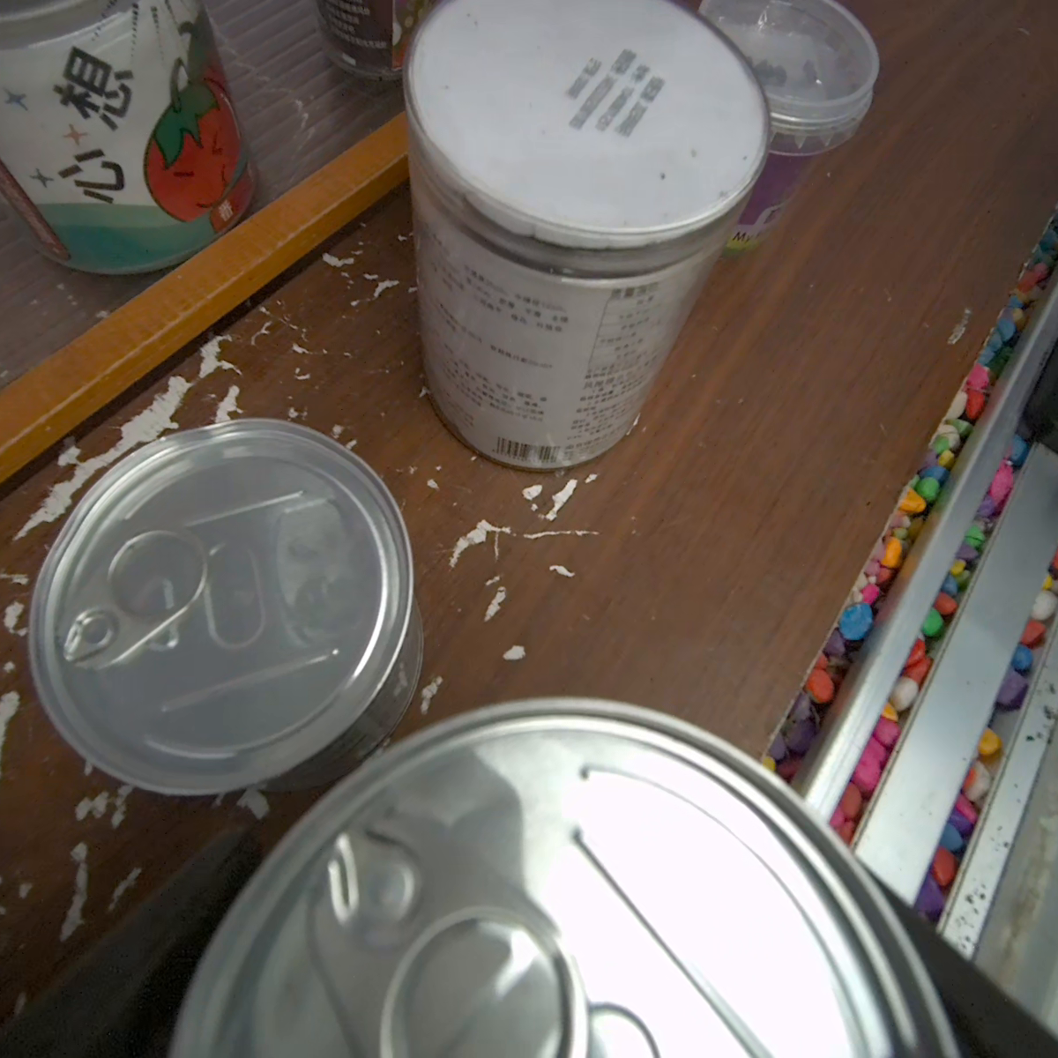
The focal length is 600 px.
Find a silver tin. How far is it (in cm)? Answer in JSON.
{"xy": [219, 605], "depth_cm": 12.4}
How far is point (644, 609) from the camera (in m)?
0.20
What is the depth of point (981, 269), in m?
0.27
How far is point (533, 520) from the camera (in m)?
0.20
